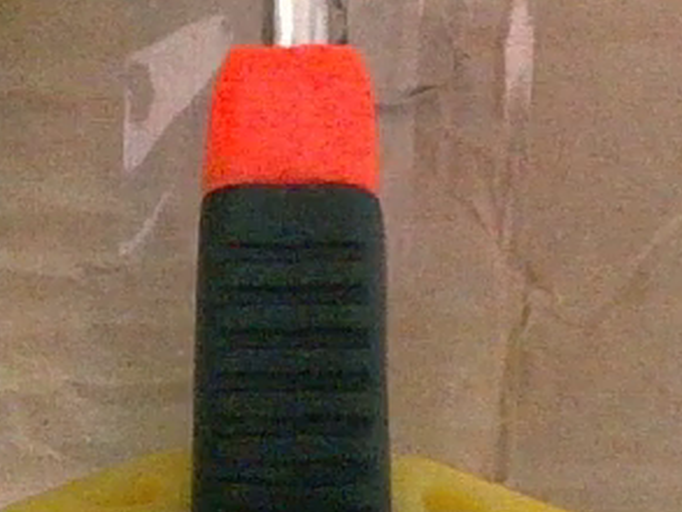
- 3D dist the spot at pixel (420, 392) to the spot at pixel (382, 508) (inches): 1.6
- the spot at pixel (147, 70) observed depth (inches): 3.7
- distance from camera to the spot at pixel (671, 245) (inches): 4.2
